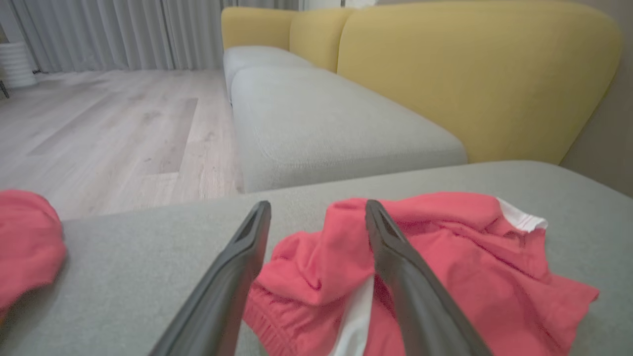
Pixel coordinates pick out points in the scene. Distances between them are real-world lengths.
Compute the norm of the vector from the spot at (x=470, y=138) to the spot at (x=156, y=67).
I'd say 3.510m.
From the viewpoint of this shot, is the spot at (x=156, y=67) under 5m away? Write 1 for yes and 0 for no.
1
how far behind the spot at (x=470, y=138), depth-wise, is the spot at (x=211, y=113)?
Approximately 0.991m.
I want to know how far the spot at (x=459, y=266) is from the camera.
It's roughly 0.157m from the lens.
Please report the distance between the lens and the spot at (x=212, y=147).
Somewhere near 1.235m.
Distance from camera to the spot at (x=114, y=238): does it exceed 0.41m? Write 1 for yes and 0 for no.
0
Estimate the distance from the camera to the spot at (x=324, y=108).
It's roughly 0.666m from the lens.
